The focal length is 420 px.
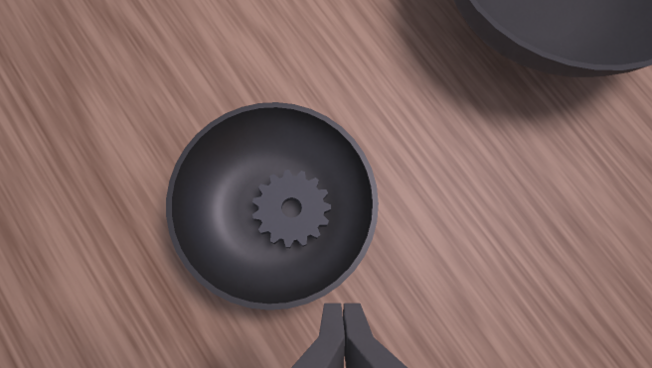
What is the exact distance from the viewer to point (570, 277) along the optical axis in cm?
24.8

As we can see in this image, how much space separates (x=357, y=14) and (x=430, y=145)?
100mm

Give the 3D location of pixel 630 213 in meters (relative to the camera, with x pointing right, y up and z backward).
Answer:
(0.184, -0.018, -0.260)

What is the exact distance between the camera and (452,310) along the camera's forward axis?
23.9 cm

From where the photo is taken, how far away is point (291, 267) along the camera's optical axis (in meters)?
0.23

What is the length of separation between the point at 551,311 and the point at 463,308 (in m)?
0.05

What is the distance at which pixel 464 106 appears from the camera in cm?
27.0

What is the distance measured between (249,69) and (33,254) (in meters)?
0.17

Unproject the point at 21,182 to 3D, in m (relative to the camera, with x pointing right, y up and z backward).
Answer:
(-0.179, 0.001, -0.240)

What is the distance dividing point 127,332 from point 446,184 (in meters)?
0.20

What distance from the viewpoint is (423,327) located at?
0.773 feet

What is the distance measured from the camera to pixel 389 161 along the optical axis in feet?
0.85

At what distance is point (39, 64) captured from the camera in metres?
0.26

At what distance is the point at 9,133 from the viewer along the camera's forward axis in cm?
24.7
